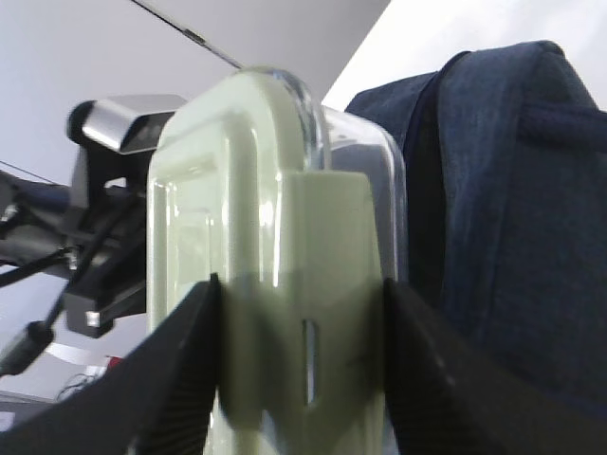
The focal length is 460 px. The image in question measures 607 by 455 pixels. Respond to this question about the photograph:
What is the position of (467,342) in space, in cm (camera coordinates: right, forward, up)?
(3.0, 8.7, -2.5)

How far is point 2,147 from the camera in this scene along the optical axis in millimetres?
1003

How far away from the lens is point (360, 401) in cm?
9.9

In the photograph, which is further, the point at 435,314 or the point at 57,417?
the point at 435,314

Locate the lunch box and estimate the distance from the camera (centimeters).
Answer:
[284, 284], 9.5 centimeters

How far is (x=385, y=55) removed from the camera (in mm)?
667

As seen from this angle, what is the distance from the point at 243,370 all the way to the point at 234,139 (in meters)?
0.052

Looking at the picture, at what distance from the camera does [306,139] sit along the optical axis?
0.107 m

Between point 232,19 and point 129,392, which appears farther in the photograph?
point 232,19

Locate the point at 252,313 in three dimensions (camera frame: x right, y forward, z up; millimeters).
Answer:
(-11, 100, -22)

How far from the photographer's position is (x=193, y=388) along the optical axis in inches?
3.37

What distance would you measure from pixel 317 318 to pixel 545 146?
5.43 inches

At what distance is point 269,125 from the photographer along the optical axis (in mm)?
105

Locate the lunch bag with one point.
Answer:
[513,209]

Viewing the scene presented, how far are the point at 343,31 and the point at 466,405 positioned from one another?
113.3 centimetres

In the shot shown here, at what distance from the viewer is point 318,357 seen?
94 mm

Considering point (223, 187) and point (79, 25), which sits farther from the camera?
point (79, 25)

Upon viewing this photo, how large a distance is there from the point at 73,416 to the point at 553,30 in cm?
50.8

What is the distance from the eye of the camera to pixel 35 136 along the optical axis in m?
1.012
